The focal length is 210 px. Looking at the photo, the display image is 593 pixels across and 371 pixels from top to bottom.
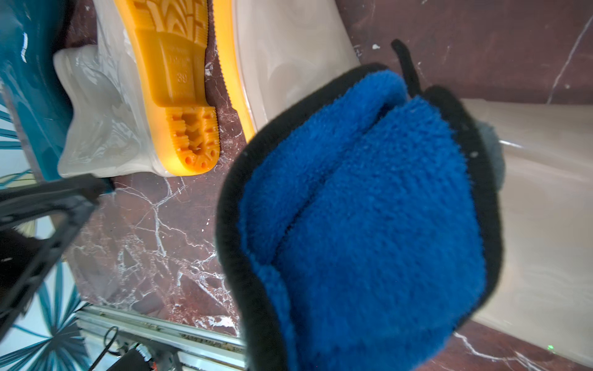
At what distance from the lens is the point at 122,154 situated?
0.272 metres

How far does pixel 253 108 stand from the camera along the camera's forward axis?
134 millimetres

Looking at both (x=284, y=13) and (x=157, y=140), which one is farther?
(x=157, y=140)

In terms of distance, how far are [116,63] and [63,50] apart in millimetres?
202

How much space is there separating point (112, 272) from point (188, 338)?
21.2 cm

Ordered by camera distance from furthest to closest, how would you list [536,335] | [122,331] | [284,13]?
[122,331] > [536,335] > [284,13]

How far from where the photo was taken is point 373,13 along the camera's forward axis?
6.32 inches

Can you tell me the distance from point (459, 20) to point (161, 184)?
36.2 centimetres

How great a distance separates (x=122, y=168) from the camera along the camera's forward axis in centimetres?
27.3

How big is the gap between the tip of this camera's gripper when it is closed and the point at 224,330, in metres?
0.297

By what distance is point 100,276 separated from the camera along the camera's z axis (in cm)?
45.2

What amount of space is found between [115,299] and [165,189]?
1.086 feet

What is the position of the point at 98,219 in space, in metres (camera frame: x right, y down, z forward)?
(-0.373, 0.066, 0.400)

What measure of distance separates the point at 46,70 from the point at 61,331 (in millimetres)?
612

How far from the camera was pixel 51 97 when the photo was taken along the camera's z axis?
1.013ft

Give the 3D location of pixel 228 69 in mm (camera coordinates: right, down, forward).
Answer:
(-39, -64, 127)

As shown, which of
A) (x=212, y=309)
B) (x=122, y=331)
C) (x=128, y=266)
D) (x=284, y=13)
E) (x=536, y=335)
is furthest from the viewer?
(x=122, y=331)

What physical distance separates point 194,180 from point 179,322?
0.858 feet

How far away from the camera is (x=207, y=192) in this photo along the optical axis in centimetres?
27.1

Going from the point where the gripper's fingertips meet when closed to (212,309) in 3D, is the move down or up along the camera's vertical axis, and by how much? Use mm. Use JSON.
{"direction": "down", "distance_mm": 133}

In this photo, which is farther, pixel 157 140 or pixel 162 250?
pixel 162 250

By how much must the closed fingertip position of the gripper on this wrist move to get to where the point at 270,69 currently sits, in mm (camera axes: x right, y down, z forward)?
(-14, -115, 32)

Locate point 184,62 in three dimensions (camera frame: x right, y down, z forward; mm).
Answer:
(-104, -108, 201)

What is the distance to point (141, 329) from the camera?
1.408 feet

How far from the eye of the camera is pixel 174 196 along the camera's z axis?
0.980 ft

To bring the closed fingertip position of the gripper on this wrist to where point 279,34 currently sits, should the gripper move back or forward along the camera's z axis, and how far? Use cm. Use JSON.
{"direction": "forward", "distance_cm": 2.8}

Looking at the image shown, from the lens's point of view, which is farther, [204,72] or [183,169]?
[204,72]
